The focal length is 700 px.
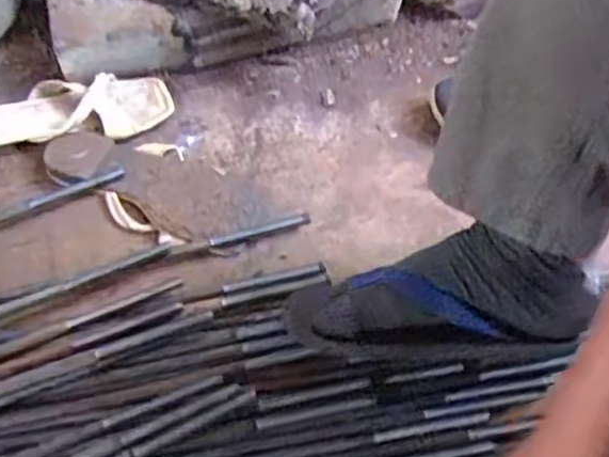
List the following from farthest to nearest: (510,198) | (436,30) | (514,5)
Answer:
(436,30) → (510,198) → (514,5)

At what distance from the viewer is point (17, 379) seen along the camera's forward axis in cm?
59.0

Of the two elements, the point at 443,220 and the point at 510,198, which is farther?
the point at 443,220

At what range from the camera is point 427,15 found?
3.007ft

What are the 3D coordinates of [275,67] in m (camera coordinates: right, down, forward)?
(-0.036, -0.198, 0.878)

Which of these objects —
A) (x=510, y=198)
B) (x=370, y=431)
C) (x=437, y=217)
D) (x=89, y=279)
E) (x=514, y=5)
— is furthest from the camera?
(x=437, y=217)

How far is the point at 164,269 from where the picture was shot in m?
0.682

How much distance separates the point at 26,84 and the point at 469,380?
0.660 m

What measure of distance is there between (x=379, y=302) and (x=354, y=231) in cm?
15.8

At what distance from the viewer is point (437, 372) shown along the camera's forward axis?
62.2 cm

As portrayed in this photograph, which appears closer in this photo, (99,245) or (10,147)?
(99,245)

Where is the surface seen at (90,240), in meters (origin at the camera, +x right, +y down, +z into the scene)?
(-0.221, 0.013, 0.719)

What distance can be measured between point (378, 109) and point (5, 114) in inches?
16.94

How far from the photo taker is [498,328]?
585 millimetres

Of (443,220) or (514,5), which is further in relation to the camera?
(443,220)

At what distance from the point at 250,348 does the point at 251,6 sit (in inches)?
16.26

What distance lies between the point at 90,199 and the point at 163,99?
157 millimetres

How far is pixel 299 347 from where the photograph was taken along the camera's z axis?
627 mm

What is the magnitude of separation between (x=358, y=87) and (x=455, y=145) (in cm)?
33.6

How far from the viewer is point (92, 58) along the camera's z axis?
82.8 cm

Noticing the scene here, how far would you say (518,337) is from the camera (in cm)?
58.6

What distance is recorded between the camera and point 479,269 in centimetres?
58.2

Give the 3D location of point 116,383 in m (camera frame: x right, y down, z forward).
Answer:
(-0.165, 0.136, 0.611)
